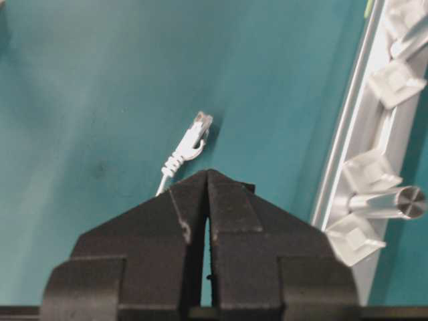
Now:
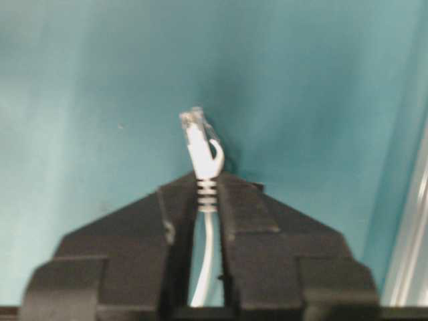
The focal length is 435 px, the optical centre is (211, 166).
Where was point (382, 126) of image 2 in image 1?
[310, 136]
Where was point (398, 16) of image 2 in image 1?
[325, 67]
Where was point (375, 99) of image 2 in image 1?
[306, 117]
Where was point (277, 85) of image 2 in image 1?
[242, 100]
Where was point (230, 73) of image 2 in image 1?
[211, 88]
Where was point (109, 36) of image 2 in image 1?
[133, 53]
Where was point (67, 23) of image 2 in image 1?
[107, 41]
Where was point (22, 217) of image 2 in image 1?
[46, 166]
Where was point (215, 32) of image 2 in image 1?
[205, 60]
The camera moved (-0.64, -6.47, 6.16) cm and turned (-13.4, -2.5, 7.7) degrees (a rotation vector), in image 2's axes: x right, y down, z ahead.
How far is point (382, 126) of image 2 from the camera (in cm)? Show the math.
Same point in image 1: (310, 136)
Lens distortion: small
With the camera's turn undone = (310, 136) rotated by (13.4, 2.5, -7.7) degrees = (323, 14)
Parallax in y = 14 - 126 = -112 px
Pixels from centre = 14 - 166 = -152 px
Depth = (focal length * move down - pixels from centre * move ahead) / parallax = (435 * (-6.47) - (-152) * 6.16) / (-112) = (-2814.45 - (-936.32)) / (-112) = -1878.13 / (-112) = 16.8 cm
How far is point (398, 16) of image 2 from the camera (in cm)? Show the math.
Same point in image 1: (325, 67)
Lens distortion: small
With the camera's turn undone = (325, 67) rotated by (13.4, 2.5, -7.7) degrees = (334, -68)
Parallax in y = -68 - 16 = -84 px
Pixels from centre = -68 - 166 = -234 px
Depth = (focal length * move down - pixels from centre * move ahead) / parallax = (435 * (-6.47) - (-234) * 6.16) / (-84) = (-2814.45 - (-1441.44)) / (-84) = -1373.01 / (-84) = 16.3 cm
